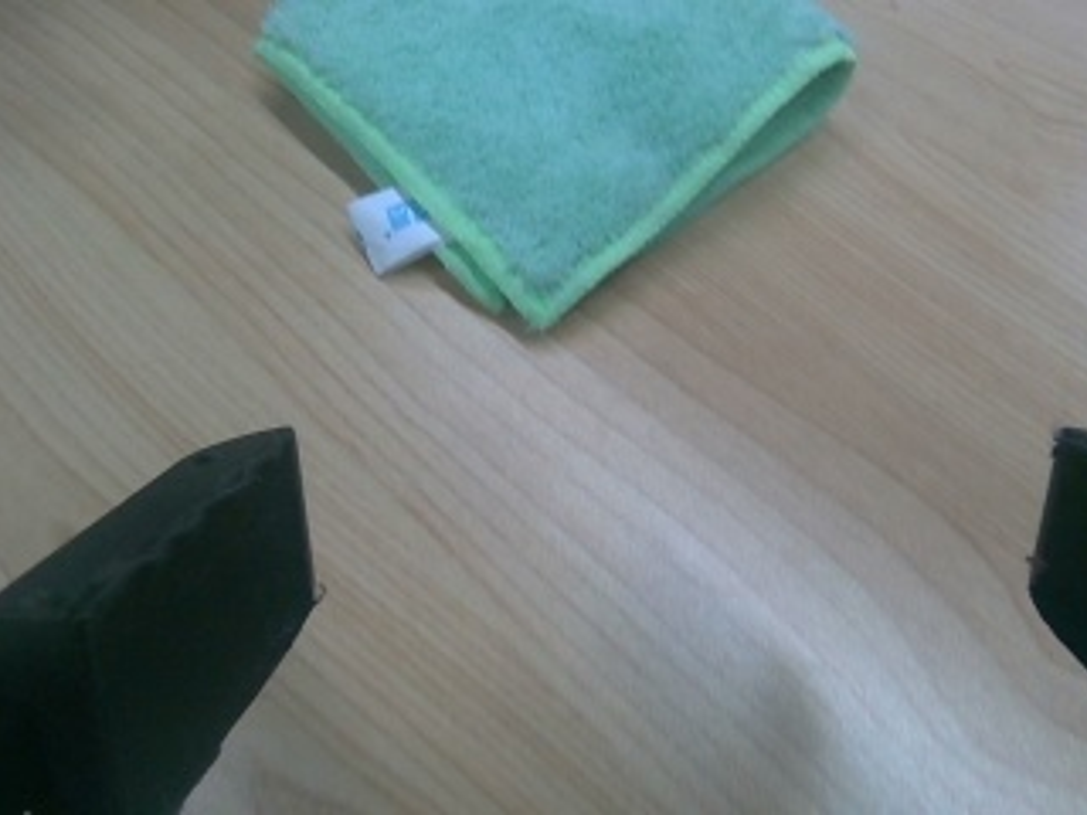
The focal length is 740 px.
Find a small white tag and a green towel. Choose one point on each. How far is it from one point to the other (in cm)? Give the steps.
Small white tag: at (392, 225), depth ~ 18.9 cm
Green towel: at (562, 120), depth ~ 19.6 cm
Difference in the image plane ~ 5.2 cm
Depth difference = 19.6 - 18.9 = 0.7 cm
Distance = sqrt(difference in the image plane**2 + depth difference**2) = sqrt(5.2**2 + 0.7**2) = 5.2 cm
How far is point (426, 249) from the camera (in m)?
0.19
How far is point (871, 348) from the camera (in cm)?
18.5
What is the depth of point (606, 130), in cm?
19.5
